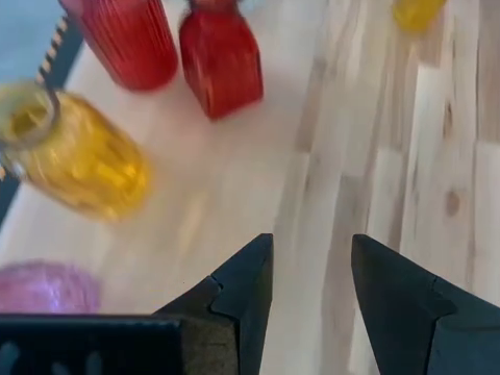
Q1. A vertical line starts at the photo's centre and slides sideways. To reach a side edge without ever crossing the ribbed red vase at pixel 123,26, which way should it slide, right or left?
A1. right

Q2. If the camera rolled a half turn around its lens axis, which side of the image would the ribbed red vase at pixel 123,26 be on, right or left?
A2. right

